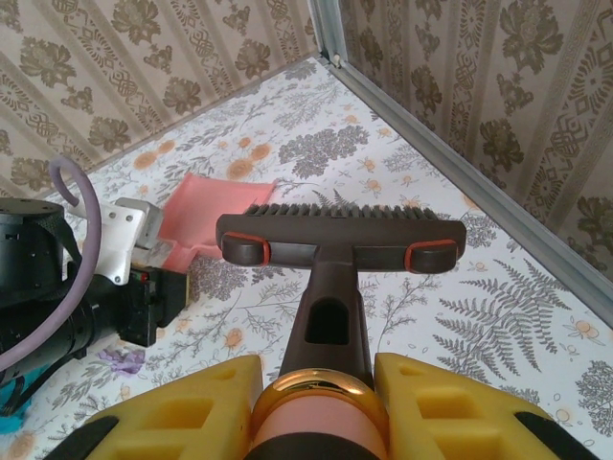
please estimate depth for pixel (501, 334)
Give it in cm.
Looks like 34.3 centimeters.
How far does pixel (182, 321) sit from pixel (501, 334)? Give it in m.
Close to 0.335 meters.
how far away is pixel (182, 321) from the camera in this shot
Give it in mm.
Maybe 429 millimeters.
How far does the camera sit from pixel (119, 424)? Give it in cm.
About 6.3 centimeters from the camera.
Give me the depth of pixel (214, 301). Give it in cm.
The depth is 43.4 centimeters.
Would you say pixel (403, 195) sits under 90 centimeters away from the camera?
yes
